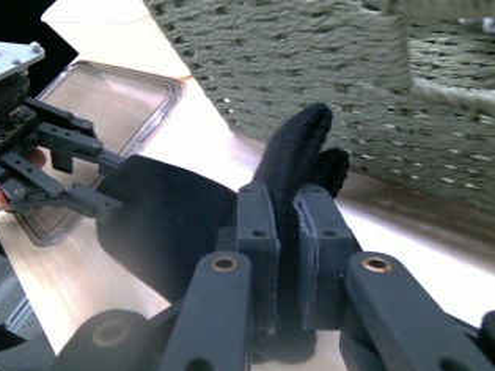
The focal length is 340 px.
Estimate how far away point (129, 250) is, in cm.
23.8
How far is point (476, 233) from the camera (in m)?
0.155
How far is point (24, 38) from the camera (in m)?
1.124
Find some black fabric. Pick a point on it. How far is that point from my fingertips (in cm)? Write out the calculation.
Where the fingertips would meet: pixel (276, 207), depth ≈ 11.2 cm
Black fabric: pixel (161, 235), depth ≈ 22.8 cm
Ahead = object depth − fingertip depth = 22.8 − 11.2 = 11.6 cm
Right of the fingertips ≈ -6.8 cm
Down from the fingertips ≈ 2.5 cm
Distance = √(ahead² + right² + down²) = √(11.6² + (-6.8)² + 2.5²) = 13.7 cm
